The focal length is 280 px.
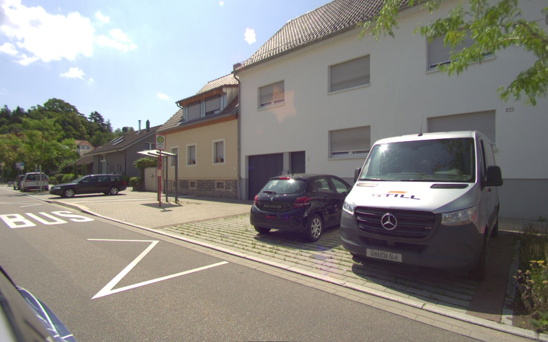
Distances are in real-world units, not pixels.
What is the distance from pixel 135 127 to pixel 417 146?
45834mm

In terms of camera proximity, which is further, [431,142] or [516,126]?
[516,126]

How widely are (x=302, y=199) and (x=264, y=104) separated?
1034 centimetres

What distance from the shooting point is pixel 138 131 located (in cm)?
3721

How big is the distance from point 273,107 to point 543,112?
10.4 meters

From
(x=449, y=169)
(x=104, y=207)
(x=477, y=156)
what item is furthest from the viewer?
(x=104, y=207)

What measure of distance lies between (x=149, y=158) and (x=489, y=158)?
2557cm

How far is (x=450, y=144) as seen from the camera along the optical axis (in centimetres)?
551

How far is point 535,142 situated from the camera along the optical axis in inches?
320

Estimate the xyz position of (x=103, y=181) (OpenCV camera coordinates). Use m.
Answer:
(-11.79, 0.78, 20.22)

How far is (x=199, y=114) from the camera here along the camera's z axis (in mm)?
18451

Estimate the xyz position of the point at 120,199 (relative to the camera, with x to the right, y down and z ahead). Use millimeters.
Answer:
(-6886, 1314, 13103)

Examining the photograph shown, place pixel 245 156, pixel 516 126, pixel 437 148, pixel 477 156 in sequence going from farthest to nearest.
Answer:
1. pixel 245 156
2. pixel 516 126
3. pixel 437 148
4. pixel 477 156

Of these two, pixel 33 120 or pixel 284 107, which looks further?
pixel 33 120

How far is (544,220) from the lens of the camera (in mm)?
4987

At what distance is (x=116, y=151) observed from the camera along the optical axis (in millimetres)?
37447

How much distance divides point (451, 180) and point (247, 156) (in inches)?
523

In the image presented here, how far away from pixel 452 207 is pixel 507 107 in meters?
7.25

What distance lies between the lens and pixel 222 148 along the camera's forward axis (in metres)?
18.1

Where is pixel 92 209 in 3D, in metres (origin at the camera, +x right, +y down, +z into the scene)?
(-6.59, 1.44, 10.56)

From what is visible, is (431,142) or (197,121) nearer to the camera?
(431,142)

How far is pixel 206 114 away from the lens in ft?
60.0

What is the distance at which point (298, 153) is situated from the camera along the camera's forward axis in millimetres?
14167
